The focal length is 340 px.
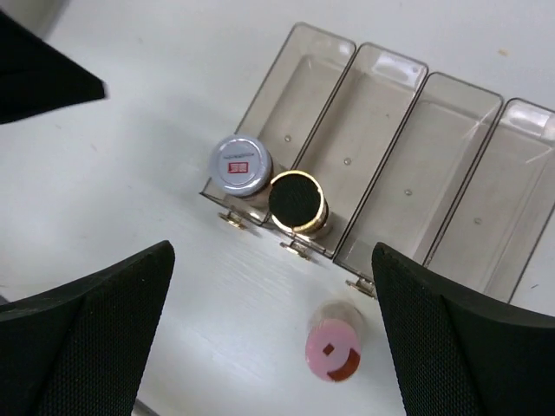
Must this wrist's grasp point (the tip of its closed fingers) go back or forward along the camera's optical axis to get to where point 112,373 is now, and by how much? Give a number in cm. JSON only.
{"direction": "back", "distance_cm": 5.1}

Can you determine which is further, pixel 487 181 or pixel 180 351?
pixel 180 351

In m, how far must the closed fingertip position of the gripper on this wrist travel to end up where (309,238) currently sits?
0.256

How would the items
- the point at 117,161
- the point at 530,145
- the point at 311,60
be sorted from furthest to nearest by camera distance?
the point at 117,161 > the point at 311,60 > the point at 530,145

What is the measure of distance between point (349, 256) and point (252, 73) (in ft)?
0.881

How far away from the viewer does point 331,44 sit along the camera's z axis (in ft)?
1.429

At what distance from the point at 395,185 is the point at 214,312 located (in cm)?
26.5

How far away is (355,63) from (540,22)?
0.218 metres

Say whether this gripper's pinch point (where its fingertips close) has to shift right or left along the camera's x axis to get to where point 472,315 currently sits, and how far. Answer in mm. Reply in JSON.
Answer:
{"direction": "right", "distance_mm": 46}

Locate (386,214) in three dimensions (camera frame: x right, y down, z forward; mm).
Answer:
(117, 10, 394)

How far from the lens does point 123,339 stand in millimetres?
104

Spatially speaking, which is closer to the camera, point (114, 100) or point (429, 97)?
point (429, 97)

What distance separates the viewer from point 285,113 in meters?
0.435

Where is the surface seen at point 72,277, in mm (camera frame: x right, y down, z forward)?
(-287, 97, 455)

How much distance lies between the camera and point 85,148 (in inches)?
18.94

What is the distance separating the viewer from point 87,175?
1.555ft

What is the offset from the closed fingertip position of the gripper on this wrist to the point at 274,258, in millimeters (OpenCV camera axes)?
(-7, 45, 260)

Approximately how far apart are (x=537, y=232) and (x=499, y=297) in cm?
8.2

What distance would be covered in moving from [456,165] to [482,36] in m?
0.163

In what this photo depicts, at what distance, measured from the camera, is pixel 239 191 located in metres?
0.328

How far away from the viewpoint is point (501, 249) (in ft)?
1.202

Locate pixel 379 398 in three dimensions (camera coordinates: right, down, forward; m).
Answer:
(0.102, 0.209, 0.366)

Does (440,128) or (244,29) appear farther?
(244,29)

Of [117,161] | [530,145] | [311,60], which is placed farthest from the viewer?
[117,161]

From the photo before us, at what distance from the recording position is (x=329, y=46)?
436 millimetres

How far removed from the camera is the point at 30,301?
8.4cm

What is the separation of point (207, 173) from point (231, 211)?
0.077 metres
